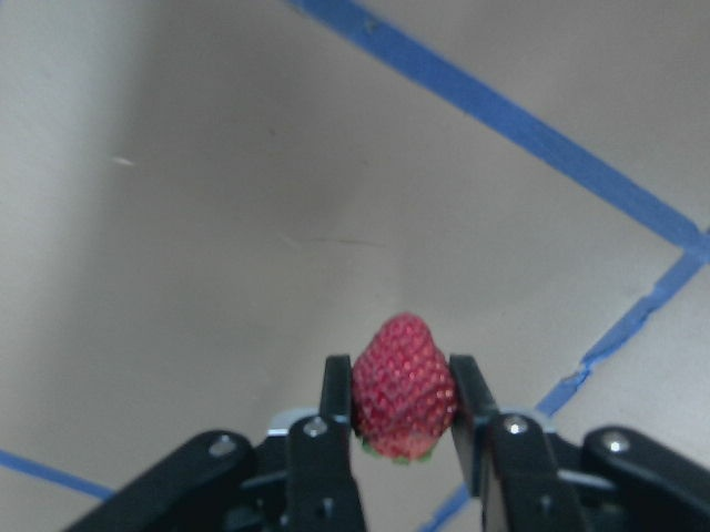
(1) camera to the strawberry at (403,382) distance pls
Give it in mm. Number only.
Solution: 136
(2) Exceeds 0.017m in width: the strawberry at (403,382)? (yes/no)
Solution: yes
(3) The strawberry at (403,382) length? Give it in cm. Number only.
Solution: 3.9
